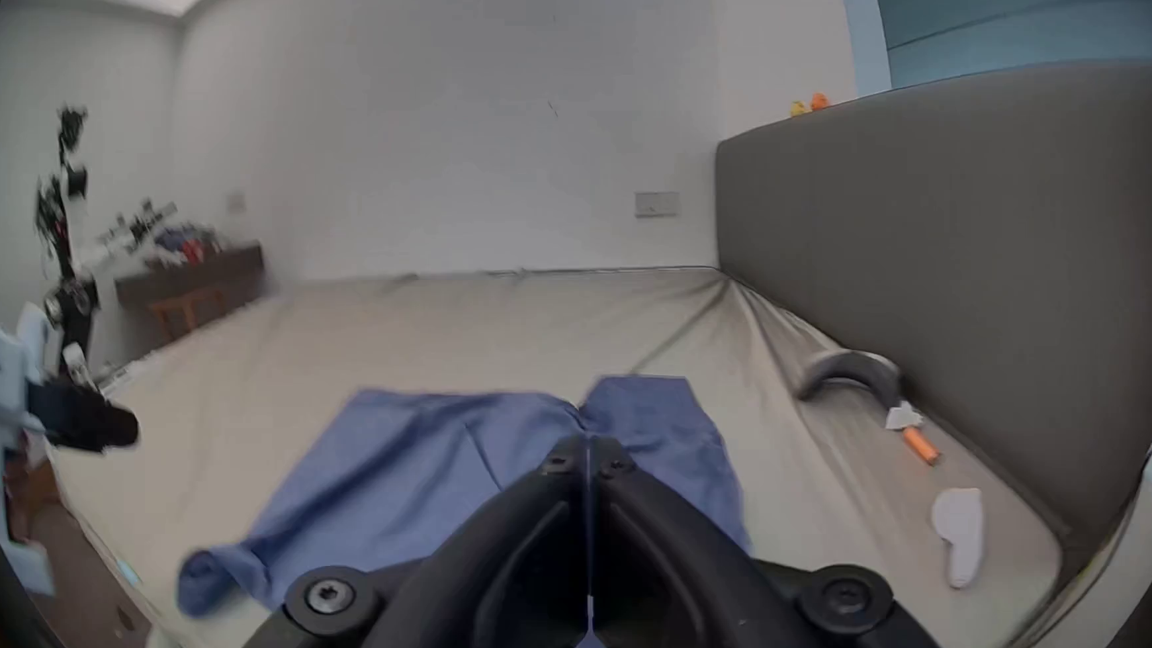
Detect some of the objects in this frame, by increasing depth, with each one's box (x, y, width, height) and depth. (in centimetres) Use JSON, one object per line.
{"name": "white plastic object", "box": [885, 400, 39, 31], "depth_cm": 42.0}
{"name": "white wall socket", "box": [635, 191, 45, 27], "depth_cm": 147.3}

